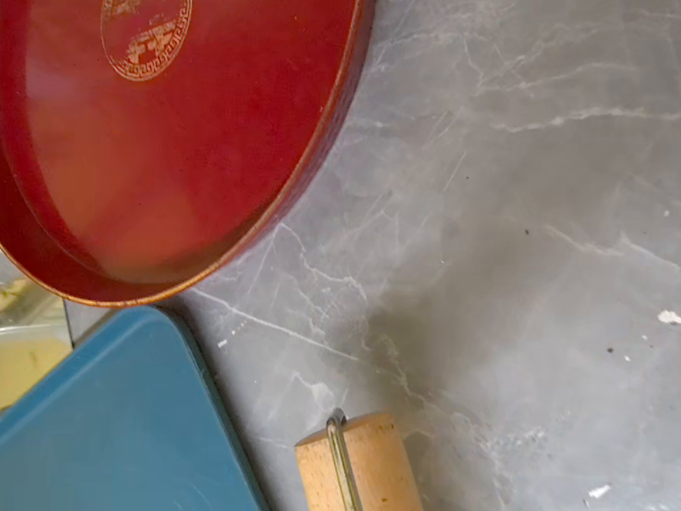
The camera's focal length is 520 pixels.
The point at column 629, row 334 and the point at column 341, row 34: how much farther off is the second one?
~2 in

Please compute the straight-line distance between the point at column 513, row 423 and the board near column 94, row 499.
~10 in

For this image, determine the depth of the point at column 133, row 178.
~12 in

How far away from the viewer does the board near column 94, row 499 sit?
~13 in

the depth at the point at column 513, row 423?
~8 in

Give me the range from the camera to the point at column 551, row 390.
~8 in

